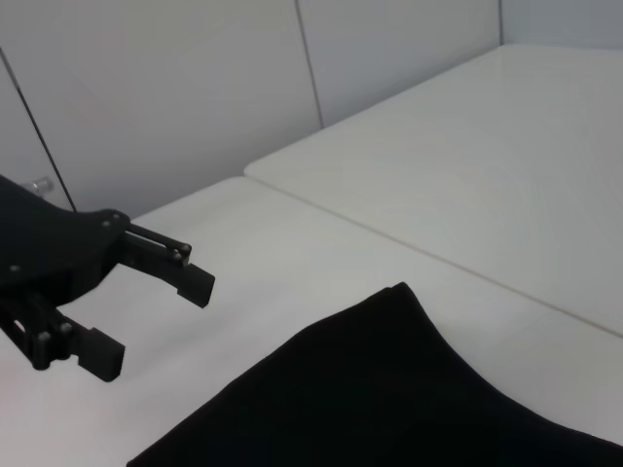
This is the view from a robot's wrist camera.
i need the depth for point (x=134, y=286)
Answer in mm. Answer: Approximately 601 mm.
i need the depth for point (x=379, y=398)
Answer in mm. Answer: Approximately 384 mm.
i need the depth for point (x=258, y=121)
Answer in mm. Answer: Approximately 881 mm.
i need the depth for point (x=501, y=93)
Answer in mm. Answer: Approximately 875 mm.
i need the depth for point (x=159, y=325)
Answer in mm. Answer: Approximately 530 mm.
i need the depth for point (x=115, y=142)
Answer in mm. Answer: Approximately 780 mm.
